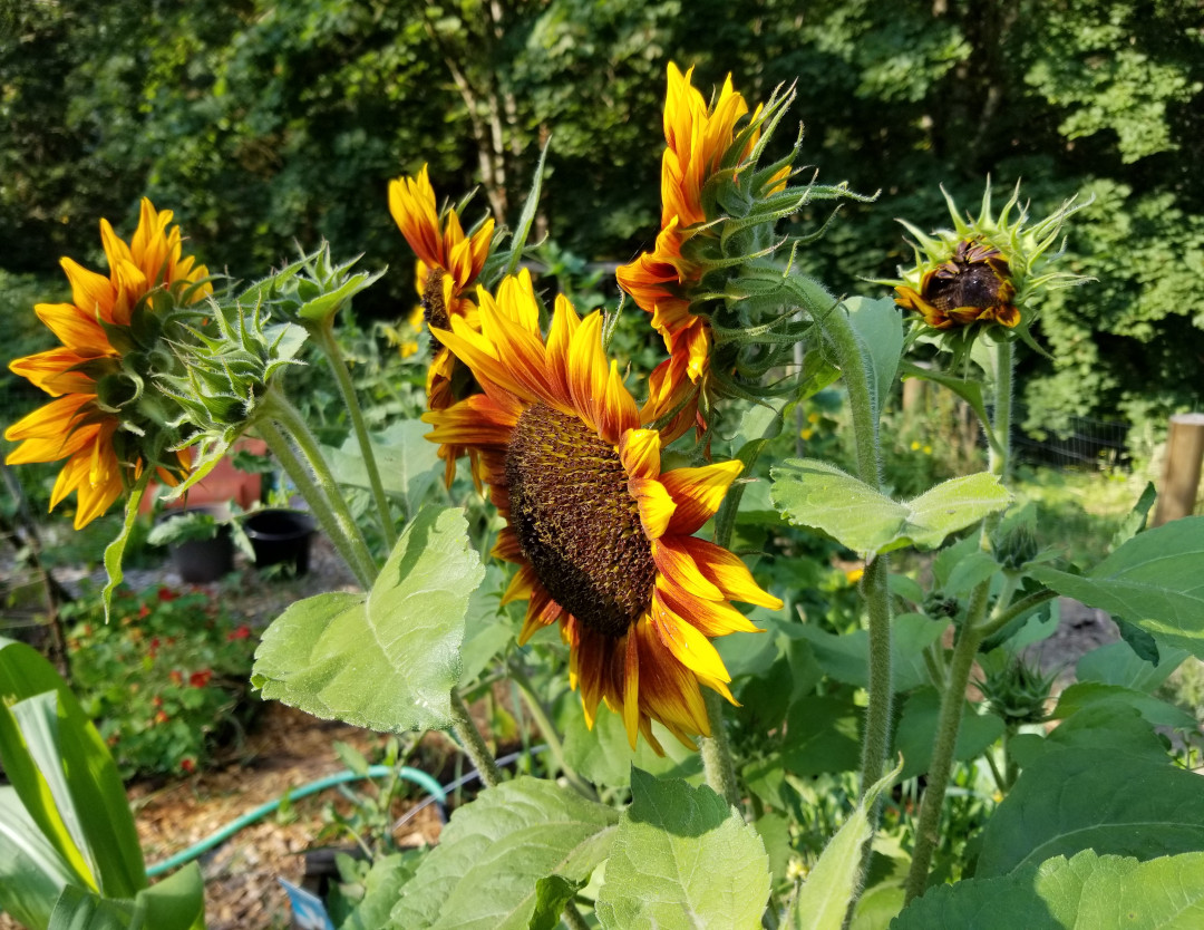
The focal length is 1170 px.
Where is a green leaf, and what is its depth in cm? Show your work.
Pixel: (876, 510)
Opposite edges: (773, 497), (1007, 505)
Span in pixels = √((1007 - 773)² + (505 - 497)²) = 234 px
Physical span ≈ 9.7 cm
Distance = focal length · physical span / span in pixels = 1170 · 9.7 / 234 = 48.5 cm
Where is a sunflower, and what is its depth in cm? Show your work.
Pixel: (598, 514)
Opposite edges: (482, 290), (706, 732)
Span in pixels = √((706 - 482)² + (732 - 290)²) = 496 px
Physical span ≈ 24.4 cm
Distance = focal length · physical span / span in pixels = 1170 · 24.4 / 496 = 57.6 cm
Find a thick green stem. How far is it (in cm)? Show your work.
Pixel: (968, 649)
Opposite edges: (915, 895), (1007, 346)
Span in pixels = √((1007 - 915)² + (895 - 346)²) = 557 px
Physical span ≈ 32.1 cm
Distance = focal length · physical span / span in pixels = 1170 · 32.1 / 557 = 67.4 cm
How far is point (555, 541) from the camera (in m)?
0.592
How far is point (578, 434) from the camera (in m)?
0.591
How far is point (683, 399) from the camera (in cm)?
55.7
